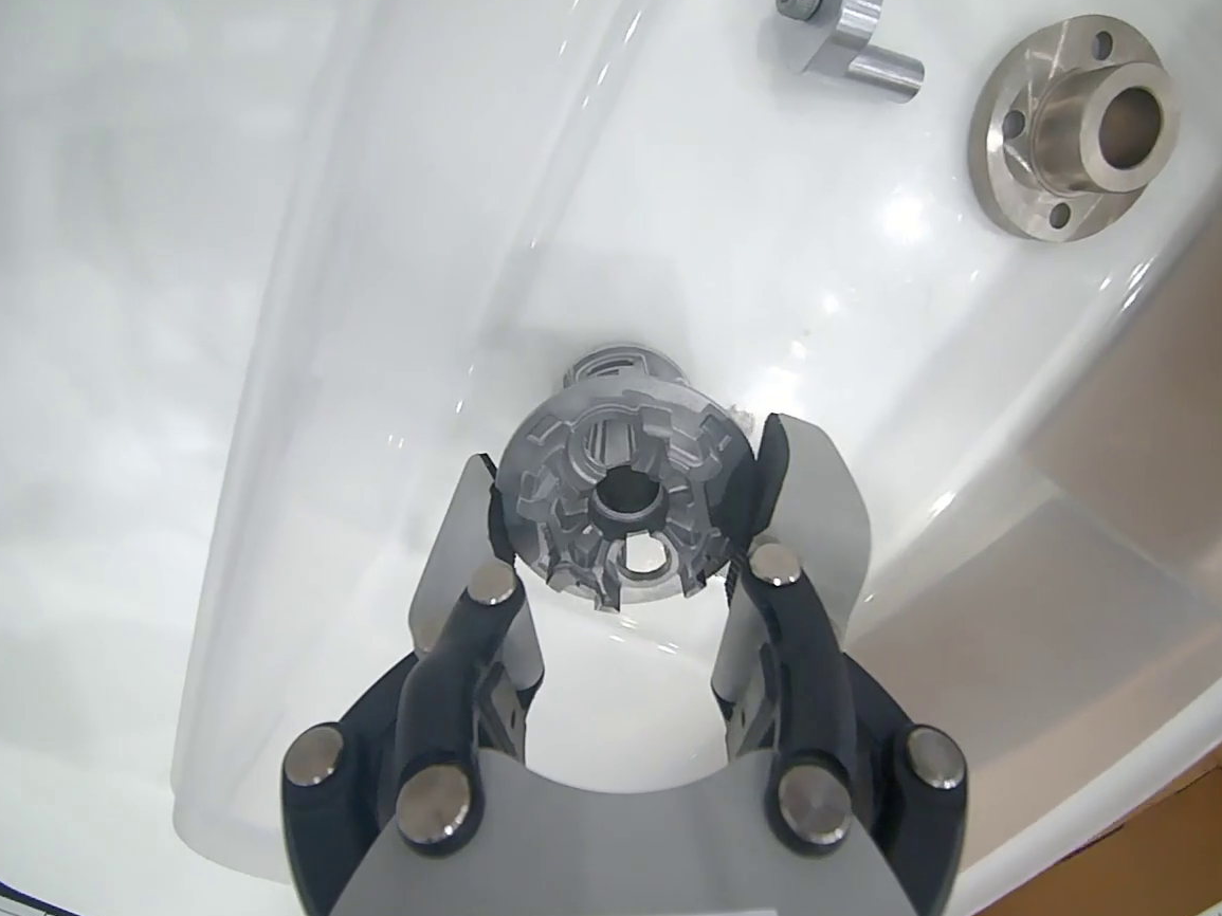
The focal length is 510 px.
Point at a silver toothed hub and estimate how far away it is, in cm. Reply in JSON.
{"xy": [609, 480], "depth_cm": 11.3}
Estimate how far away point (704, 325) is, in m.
0.159
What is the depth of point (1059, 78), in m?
0.124
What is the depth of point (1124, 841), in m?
0.267
